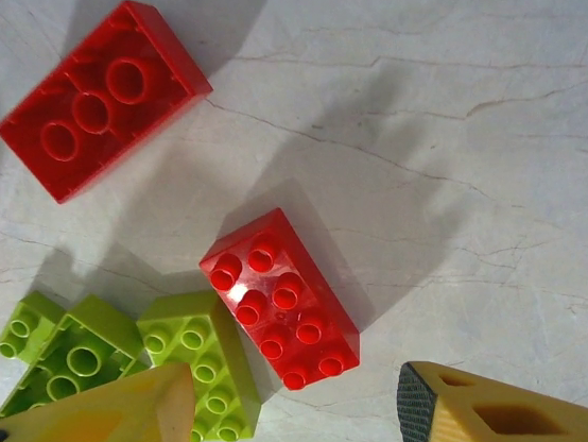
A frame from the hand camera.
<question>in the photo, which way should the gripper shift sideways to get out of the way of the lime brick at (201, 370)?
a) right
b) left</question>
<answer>a</answer>
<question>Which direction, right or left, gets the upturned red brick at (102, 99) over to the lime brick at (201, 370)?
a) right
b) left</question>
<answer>a</answer>
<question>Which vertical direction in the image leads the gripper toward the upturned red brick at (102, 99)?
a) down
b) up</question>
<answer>b</answer>
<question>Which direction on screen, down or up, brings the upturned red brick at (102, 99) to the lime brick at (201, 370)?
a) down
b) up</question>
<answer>a</answer>
